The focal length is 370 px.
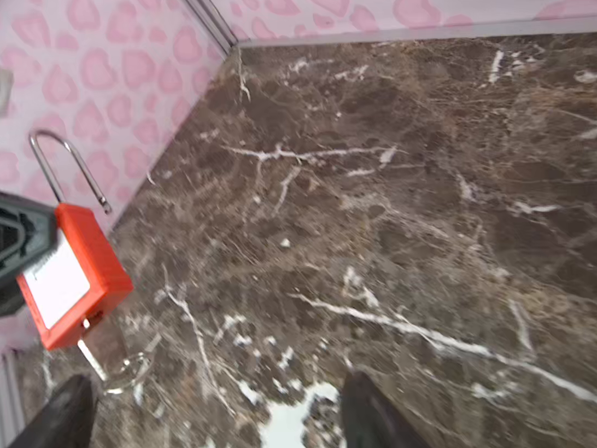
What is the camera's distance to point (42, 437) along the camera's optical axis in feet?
0.21

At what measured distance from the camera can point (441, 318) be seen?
0.33 metres

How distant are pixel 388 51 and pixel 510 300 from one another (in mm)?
317

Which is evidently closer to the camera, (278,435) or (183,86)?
(278,435)

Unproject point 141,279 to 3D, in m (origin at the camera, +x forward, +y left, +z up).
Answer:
(0.528, 0.236, -0.080)

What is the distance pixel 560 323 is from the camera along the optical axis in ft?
0.99

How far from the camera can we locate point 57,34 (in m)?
0.53

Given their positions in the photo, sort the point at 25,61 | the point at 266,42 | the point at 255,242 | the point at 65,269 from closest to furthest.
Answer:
the point at 65,269 < the point at 255,242 < the point at 25,61 < the point at 266,42

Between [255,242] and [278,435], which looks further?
[255,242]

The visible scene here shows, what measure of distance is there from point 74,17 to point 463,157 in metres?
0.61

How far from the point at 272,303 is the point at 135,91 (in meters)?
0.50

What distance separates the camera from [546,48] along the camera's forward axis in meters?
0.40

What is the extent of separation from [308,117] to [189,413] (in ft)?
1.21

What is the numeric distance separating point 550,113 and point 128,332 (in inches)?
20.56

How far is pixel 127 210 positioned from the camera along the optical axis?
635 mm

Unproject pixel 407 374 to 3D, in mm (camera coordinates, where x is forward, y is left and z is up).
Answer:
(327, -79, -108)

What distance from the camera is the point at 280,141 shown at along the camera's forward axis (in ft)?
1.70

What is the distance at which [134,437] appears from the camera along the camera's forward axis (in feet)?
1.35

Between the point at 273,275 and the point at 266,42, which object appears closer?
the point at 273,275

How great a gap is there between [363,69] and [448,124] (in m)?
0.15

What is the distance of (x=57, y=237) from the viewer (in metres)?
0.14

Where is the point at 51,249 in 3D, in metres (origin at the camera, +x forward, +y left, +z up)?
(0.138, 0.104, -0.011)

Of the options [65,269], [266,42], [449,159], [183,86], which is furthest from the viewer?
[183,86]
